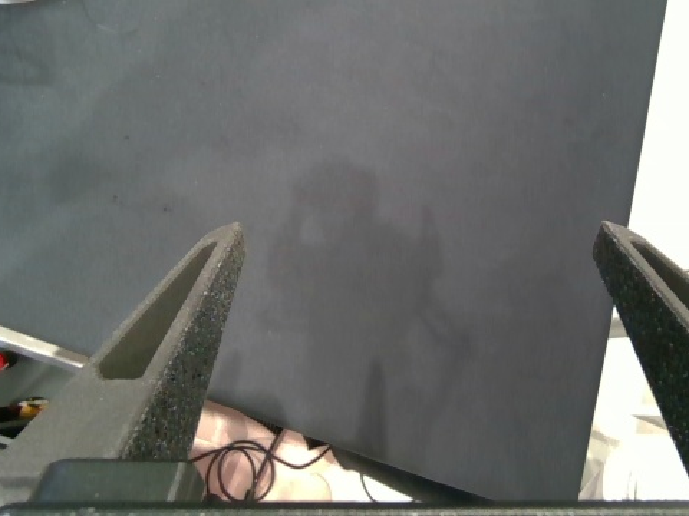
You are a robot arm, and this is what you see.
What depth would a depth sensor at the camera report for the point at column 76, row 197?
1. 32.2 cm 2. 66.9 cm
1.
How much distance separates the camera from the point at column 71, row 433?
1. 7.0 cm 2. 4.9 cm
1.
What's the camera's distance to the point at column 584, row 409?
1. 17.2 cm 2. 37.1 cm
2.
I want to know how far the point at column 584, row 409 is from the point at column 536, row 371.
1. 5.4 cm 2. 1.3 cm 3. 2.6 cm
1.
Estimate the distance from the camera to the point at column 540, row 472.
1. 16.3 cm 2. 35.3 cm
2.
